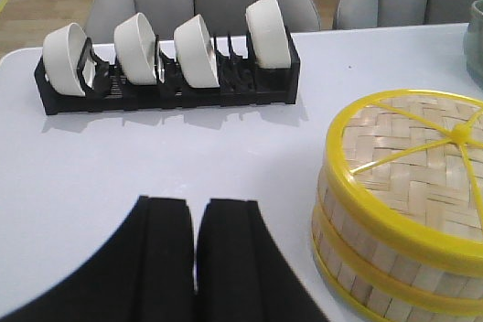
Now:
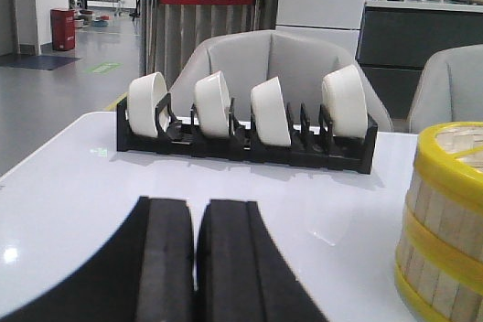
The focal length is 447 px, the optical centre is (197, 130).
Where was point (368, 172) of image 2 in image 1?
[293, 102]
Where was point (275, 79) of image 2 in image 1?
[196, 17]
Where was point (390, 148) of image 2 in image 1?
[316, 58]
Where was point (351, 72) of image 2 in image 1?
[270, 4]
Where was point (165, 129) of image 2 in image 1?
[91, 83]
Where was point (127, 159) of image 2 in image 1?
[60, 126]
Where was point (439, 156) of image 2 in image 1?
[342, 174]
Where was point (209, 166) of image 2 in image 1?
[142, 120]
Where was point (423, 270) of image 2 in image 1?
[330, 253]
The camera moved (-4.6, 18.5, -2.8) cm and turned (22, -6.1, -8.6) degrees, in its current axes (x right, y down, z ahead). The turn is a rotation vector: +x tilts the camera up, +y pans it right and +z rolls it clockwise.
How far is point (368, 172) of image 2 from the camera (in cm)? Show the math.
Match in image 1: (293, 102)
Lens distortion: small
Corrected for the turn = (293, 102) rotated by (-22, 6.1, 8.6) degrees = (342, 301)
Disparity in y = 301 - 172 = 129 px
Pixels from centre = 301 - 130 = 171 px
Depth = (focal length * move down - pixels from centre * move ahead) / disparity = (447 * 18.5 - 171 * (-2.8)) / 129 = (8269.5 - (-478.8)) / 129 = 8748.3 / 129 = 67.8 cm
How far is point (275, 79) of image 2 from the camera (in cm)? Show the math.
Match in image 1: (196, 17)
Lens distortion: small
Corrected for the turn = (196, 17) rotated by (-22, 6.1, 8.6) degrees = (248, 195)
Disparity in y = 195 - 79 = 116 px
Pixels from centre = 195 - 130 = 65 px
Depth = (focal length * move down - pixels from centre * move ahead) / disparity = (447 * 18.5 - 65 * (-2.8)) / 116 = (8269.5 - (-182)) / 116 = 8451.5 / 116 = 72.9 cm
